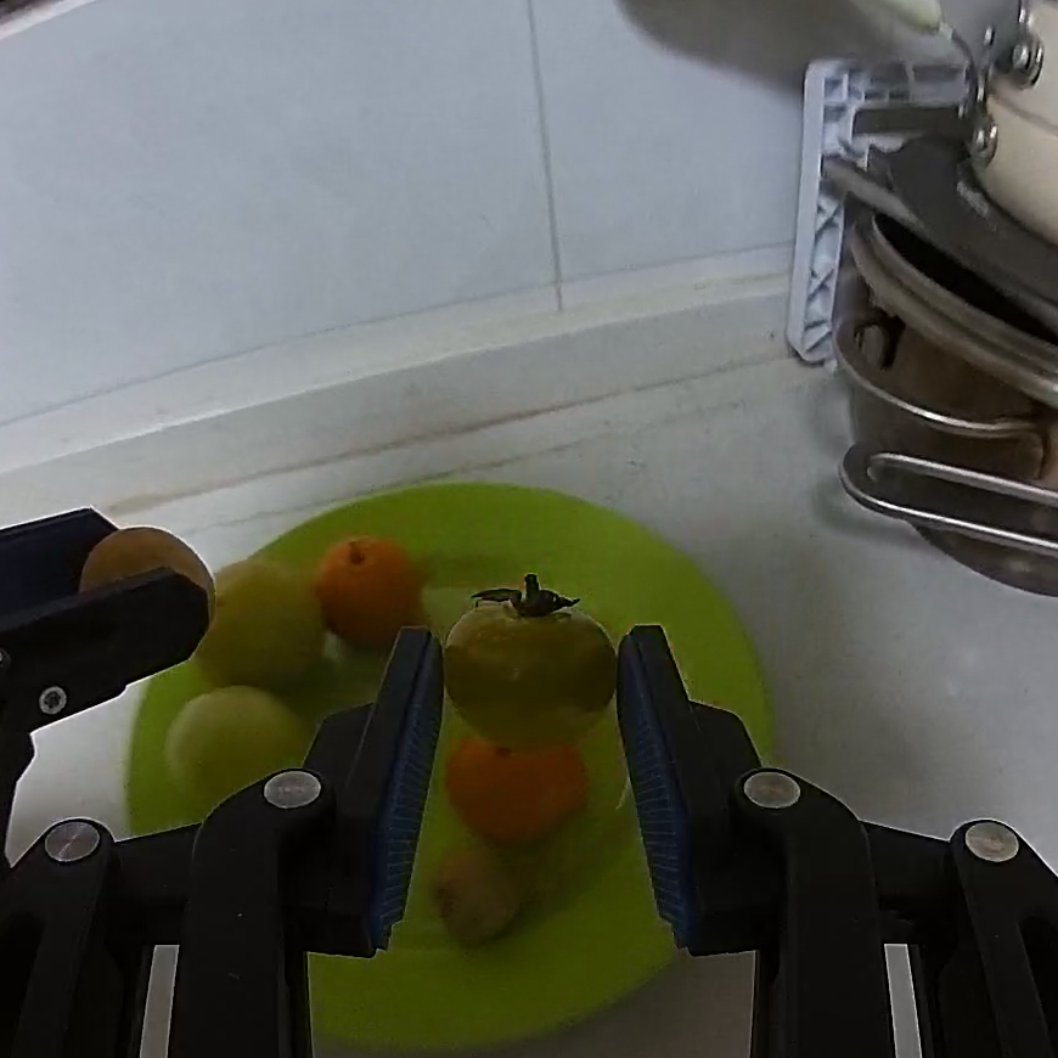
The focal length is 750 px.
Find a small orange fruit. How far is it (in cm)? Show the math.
Location: (366, 584)
Edges: (366, 536), (370, 647)
Size in pixels = √((370 - 366)² + (647 - 536)²) = 111 px
Physical size ≈ 4.0 cm
Distance from the camera = focal length · physical size / size in pixels = 750 · 4.0 / 111 = 27.0 cm
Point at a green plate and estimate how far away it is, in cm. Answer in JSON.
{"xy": [589, 935], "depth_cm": 17.8}
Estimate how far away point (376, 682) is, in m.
0.263
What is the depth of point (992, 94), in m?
0.217
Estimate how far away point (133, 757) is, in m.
0.225
